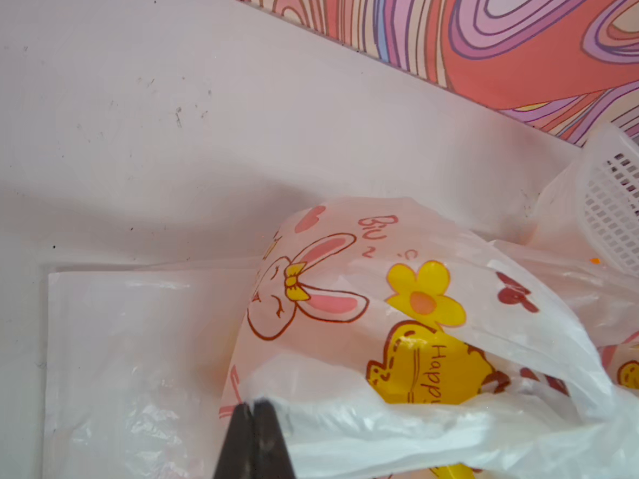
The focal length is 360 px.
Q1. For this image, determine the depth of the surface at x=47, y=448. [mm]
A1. 184 mm

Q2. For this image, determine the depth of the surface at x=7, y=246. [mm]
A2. 205 mm

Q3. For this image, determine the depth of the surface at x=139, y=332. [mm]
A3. 233 mm

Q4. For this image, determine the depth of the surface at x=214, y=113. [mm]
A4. 345 mm

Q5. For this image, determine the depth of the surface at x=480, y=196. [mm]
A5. 527 mm

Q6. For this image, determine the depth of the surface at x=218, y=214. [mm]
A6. 302 mm

